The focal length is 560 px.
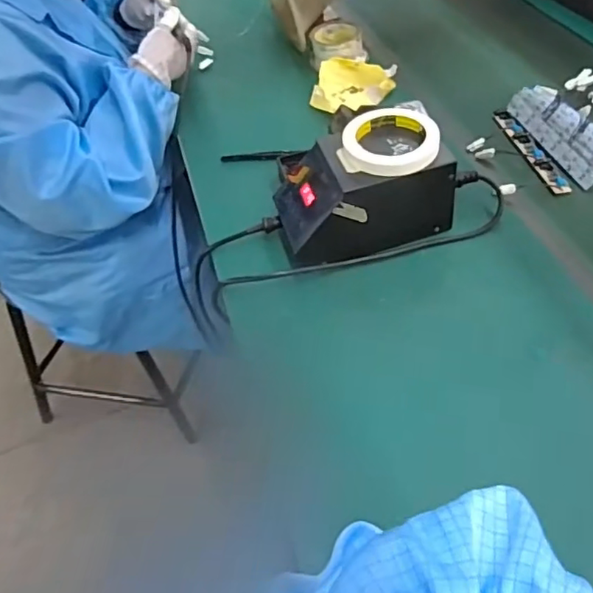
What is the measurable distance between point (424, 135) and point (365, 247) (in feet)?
0.46

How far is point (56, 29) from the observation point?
793mm

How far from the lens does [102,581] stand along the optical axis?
1284mm

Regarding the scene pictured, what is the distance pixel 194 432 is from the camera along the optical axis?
4.450 feet

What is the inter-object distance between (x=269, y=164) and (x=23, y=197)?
12.32 inches

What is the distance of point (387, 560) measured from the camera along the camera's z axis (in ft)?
0.64

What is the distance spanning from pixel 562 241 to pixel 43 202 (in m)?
0.66

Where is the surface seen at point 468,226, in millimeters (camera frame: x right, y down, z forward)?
(203, -83, 622)

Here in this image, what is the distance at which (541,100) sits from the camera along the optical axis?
75.7cm

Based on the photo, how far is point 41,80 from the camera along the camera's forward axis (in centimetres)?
74.1

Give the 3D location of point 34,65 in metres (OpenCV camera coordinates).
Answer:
(-0.314, -0.292, 0.726)

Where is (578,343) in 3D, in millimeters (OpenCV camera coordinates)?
(269, 43, 505)

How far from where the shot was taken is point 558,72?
2.739 ft

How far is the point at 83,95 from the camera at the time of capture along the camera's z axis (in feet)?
2.64

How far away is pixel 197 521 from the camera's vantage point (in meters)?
1.33
